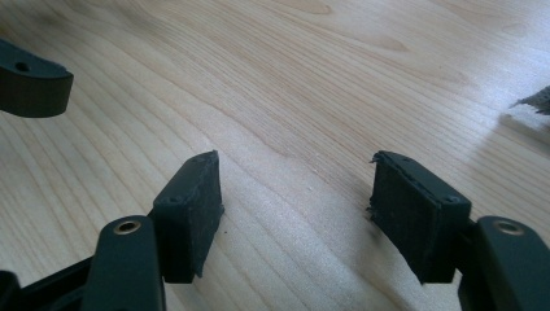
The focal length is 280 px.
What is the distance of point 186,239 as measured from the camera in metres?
0.065

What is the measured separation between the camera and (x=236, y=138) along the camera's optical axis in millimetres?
123

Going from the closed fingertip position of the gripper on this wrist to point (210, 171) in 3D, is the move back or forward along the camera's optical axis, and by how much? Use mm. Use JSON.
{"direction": "back", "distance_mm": 32}

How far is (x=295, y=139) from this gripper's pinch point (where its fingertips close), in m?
0.017

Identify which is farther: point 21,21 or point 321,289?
point 21,21

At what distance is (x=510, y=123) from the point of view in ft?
0.414

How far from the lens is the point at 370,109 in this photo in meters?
0.131

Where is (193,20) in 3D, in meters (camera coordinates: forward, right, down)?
(0.166, -0.048, -0.080)

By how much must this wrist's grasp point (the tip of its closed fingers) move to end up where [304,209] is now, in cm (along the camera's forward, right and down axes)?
(-0.6, 0.2, 1.4)

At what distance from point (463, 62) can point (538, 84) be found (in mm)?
35

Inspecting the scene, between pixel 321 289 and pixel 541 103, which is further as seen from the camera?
pixel 541 103

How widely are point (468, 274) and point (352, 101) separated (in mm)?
89

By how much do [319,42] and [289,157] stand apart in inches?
2.99

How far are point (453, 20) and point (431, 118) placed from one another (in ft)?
0.267

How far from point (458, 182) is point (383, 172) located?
49 mm

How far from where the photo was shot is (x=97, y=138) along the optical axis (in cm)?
12.4

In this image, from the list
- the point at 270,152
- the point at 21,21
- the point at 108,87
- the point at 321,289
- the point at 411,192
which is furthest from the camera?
the point at 21,21

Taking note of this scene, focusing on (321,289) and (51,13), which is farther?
(51,13)

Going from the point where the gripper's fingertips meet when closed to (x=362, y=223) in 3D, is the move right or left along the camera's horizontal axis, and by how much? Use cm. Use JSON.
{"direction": "right", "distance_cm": 2.3}

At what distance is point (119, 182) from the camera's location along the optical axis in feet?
0.369

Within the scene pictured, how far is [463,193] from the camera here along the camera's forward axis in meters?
0.109

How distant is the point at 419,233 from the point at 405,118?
73 mm

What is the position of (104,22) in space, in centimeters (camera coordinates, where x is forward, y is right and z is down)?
(16.6, -10.1, -7.9)

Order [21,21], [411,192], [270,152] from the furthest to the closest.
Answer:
[21,21], [270,152], [411,192]

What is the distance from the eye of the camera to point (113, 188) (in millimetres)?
111

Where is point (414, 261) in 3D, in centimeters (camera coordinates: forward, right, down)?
(7.1, 3.6, 2.7)

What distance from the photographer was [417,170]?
7.6 cm
